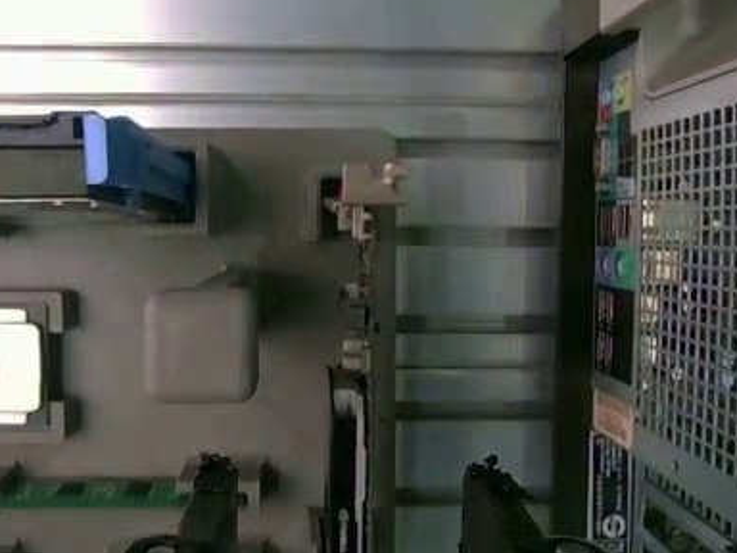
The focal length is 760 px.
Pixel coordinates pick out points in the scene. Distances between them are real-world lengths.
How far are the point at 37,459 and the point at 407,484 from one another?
0.167 metres

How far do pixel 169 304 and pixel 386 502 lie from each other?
0.188 metres

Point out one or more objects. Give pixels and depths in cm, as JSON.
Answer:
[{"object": "gpu", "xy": [346, 525], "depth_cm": 26.6}, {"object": "memory stick", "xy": [50, 492], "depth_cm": 31.4}]

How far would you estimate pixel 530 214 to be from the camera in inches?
13.66

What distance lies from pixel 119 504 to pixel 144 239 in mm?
112

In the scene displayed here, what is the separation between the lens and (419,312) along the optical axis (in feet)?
1.136

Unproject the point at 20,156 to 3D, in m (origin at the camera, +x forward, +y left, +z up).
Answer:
(0.177, 0.084, 0.029)

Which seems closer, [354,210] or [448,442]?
[354,210]

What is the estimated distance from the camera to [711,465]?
9.57 inches

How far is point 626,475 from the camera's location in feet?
1.118

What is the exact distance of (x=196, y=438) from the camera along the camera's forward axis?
1.100 ft

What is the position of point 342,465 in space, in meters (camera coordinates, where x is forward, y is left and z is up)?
(0.264, 0.009, -0.066)

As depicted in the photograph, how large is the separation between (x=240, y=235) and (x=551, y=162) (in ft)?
0.471

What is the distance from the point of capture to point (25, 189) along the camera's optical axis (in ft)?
0.581

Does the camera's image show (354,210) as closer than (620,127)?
Yes

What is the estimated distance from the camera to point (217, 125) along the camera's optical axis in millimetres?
334

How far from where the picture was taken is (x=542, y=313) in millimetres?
350

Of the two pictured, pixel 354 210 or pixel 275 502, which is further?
pixel 275 502
